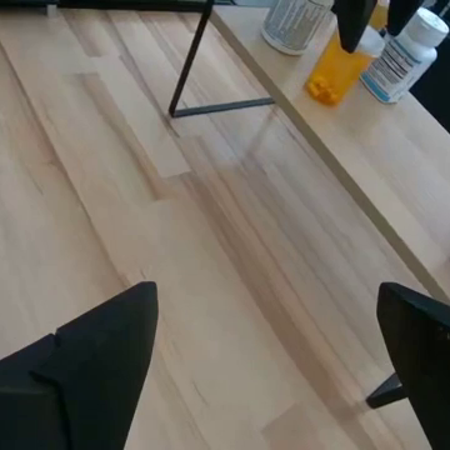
> If a conveyor moved the orange bottle at pixel (x=341, y=64) sideways until it reached the gripper, would it carry the orange bottle at pixel (x=341, y=64) right or left in the camera image?
left
> Gripper's trailing side when heading for the orange bottle at pixel (x=341, y=64), camera view: left or right?
left
